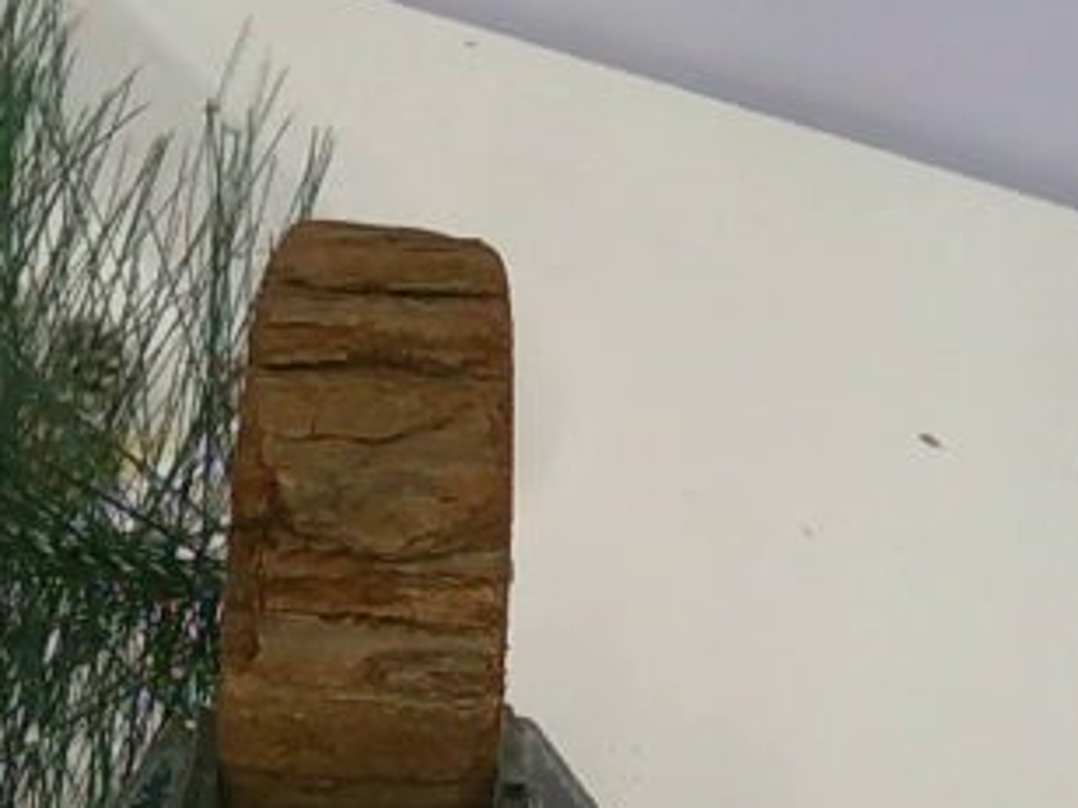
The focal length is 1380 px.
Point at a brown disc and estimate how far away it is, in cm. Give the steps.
Pixel: (369, 596)
Endpoints: (229, 568), (508, 584)
Span in the image = √((508 - 229)² + (584 - 568)²) = 279 px
Physical span ≈ 2.5 cm
Depth = focal length × physical span / span in the image = 1380 × 2.5 / 279 = 12.4 cm
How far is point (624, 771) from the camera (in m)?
0.535
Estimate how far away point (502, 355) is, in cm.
13.3
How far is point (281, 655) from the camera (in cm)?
12.3
